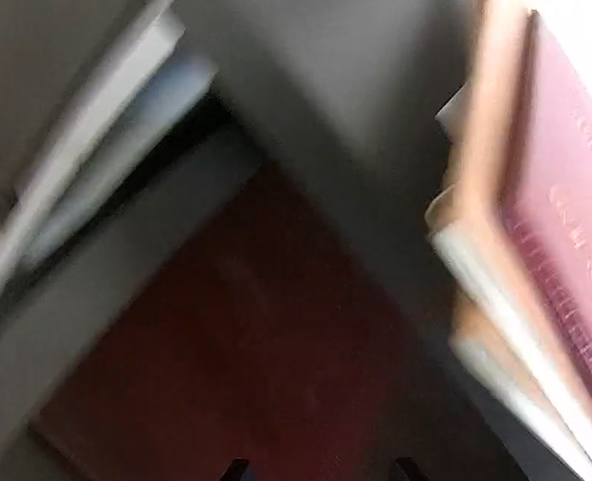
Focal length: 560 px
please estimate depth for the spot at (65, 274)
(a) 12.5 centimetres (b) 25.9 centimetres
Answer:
(a)
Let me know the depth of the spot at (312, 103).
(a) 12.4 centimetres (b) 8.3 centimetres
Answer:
(a)
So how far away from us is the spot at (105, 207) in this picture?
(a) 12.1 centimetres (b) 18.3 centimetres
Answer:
(b)
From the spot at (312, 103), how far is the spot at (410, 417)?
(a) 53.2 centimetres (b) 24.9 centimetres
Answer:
(b)
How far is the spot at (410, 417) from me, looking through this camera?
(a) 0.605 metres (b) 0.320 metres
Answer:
(b)
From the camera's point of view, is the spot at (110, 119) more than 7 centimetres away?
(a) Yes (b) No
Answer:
(a)
